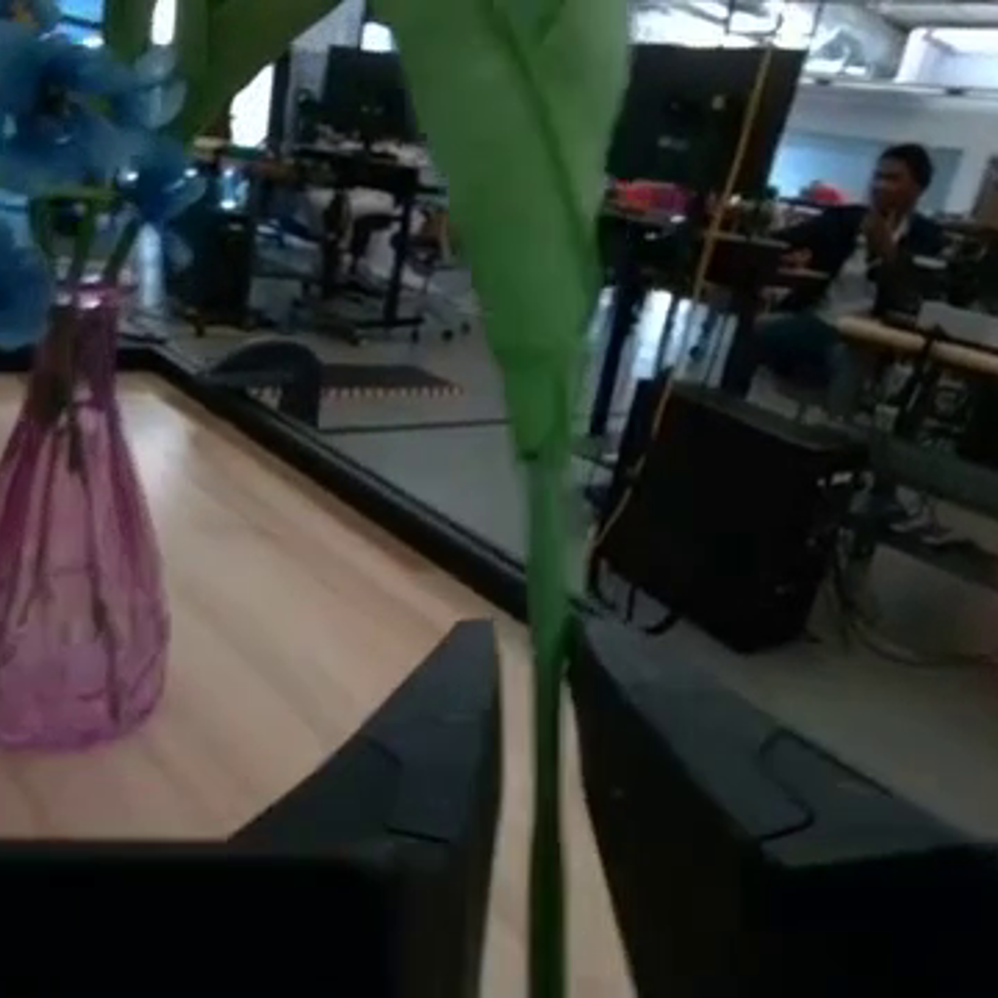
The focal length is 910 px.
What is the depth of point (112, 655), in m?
0.289
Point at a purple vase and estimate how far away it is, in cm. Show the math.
Location: (56, 619)
Edges: (59, 309), (59, 747)
Span in the image = 747 - 309 = 438 px
Real span: about 13.7 cm
Distance = focal length * real span / span in the image = 910 * 13.7 / 438 = 28.5 cm
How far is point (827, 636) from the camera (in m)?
2.381
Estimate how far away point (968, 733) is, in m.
2.037
